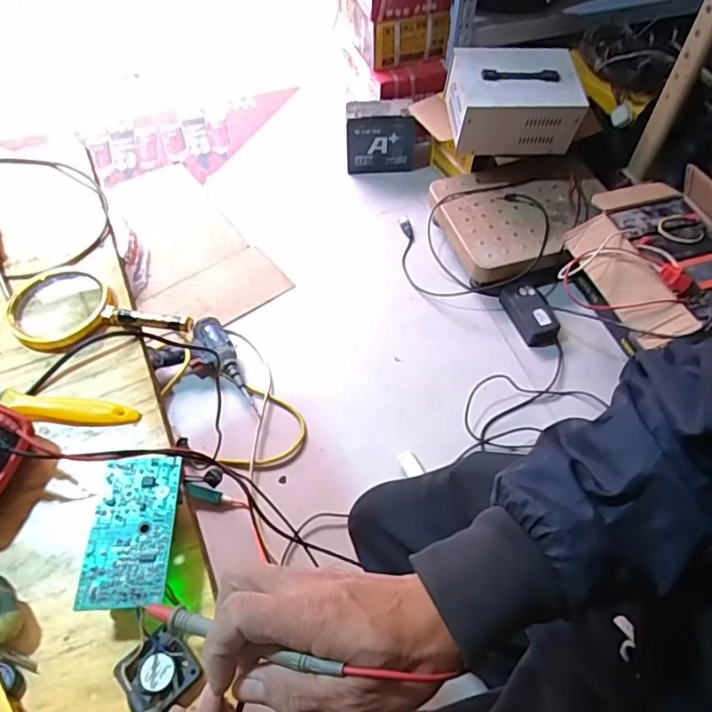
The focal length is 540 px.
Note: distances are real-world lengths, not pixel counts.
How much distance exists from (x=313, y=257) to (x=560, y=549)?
106.9 cm

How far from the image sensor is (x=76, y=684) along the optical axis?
338 mm

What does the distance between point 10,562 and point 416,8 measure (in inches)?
52.11

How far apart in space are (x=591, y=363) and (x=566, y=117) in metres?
0.520

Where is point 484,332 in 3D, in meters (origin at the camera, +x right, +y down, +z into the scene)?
(0.280, -0.051, 1.174)

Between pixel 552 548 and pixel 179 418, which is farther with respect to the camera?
pixel 179 418

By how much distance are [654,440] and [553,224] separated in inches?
38.39

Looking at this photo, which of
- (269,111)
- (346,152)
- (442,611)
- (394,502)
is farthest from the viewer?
(269,111)

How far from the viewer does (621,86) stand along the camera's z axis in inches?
47.62

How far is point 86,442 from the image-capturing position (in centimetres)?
43.4

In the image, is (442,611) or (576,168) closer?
(442,611)

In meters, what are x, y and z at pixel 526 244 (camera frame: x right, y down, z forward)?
(0.374, -0.245, 1.182)

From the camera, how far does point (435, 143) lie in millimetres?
1331

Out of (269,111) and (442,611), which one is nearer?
(442,611)

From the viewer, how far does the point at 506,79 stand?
112.7 centimetres

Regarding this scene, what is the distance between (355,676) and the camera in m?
0.275

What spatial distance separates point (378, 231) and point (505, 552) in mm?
1115

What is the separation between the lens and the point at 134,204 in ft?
4.303

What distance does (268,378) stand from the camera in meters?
1.089

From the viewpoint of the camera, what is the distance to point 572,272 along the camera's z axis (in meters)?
1.041

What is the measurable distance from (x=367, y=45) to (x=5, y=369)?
1.201m

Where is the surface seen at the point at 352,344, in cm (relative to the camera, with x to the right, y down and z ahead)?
(-0.7, -2.6, 115.2)

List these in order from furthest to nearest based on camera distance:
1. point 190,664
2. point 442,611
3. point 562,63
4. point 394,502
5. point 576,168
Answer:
point 576,168 → point 562,63 → point 394,502 → point 190,664 → point 442,611
